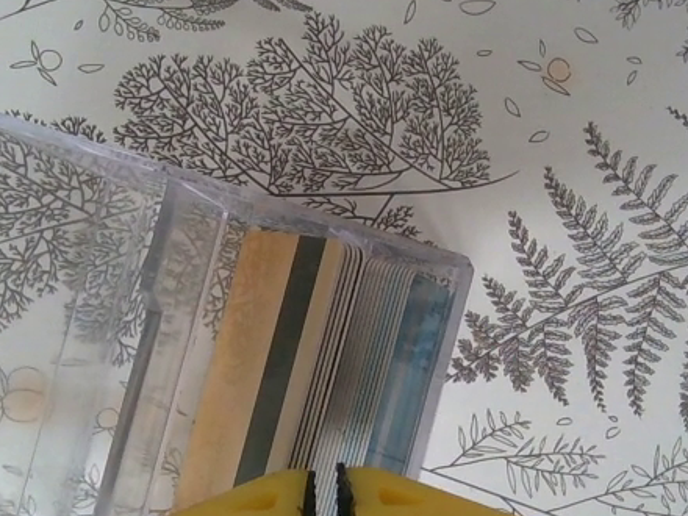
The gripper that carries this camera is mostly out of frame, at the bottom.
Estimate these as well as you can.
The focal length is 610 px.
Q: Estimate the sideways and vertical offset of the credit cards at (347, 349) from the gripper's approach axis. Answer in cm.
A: right 0.7 and down 2.5
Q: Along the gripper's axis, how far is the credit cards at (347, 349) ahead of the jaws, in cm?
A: 8.0
